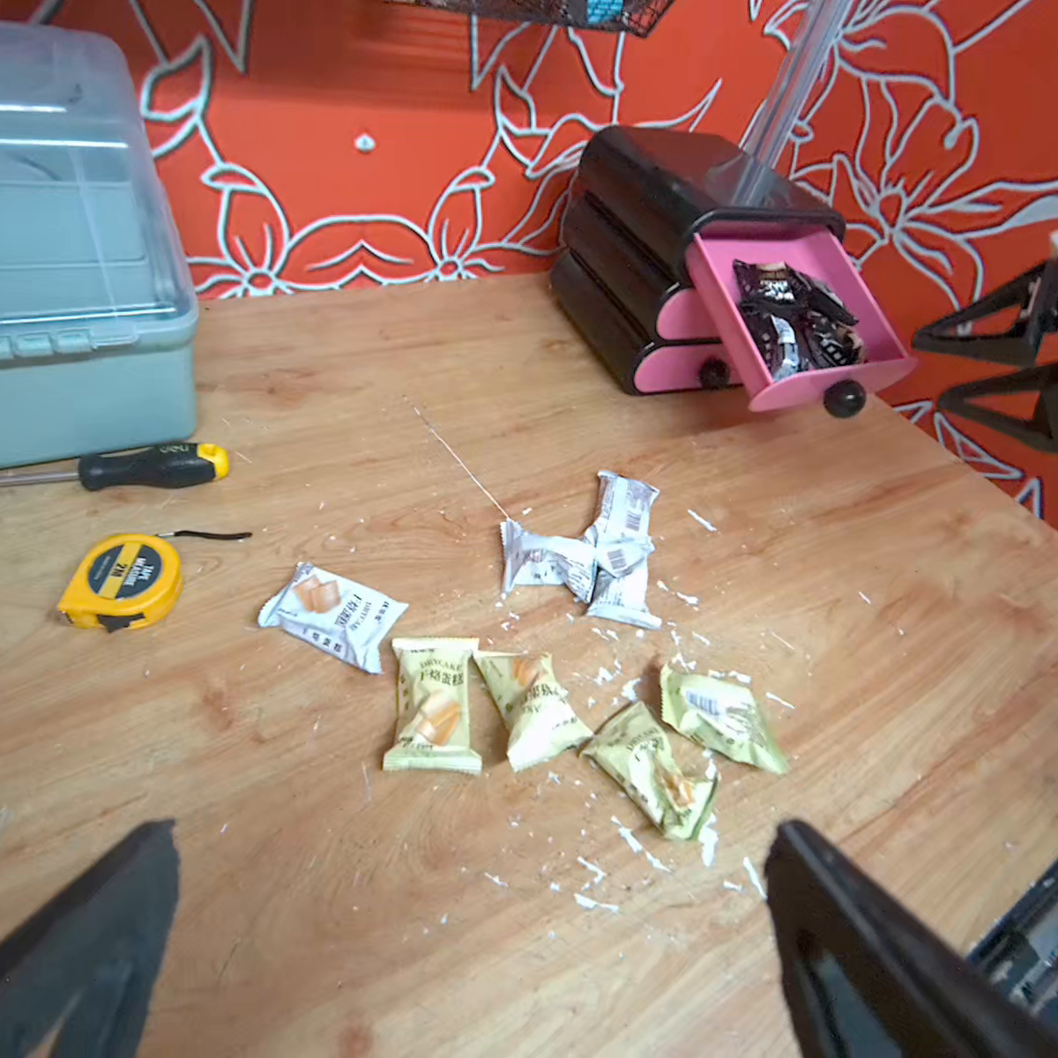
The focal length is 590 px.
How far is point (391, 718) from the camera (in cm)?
35.2
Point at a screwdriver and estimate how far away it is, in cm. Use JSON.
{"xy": [165, 465], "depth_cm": 42.5}
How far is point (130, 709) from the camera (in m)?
0.330
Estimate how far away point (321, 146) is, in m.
0.588
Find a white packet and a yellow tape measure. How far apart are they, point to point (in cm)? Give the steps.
White packet: at (324, 607), depth ≈ 37.3 cm
Yellow tape measure: at (123, 589), depth ≈ 35.7 cm
Offset in the image plane ≈ 11.8 cm
Depth offset = 37.3 − 35.7 = 1.6 cm
Straight-line distance = √(offset in the image plane² + depth offset²) = √(11.8² + 1.6²) = 11.9 cm
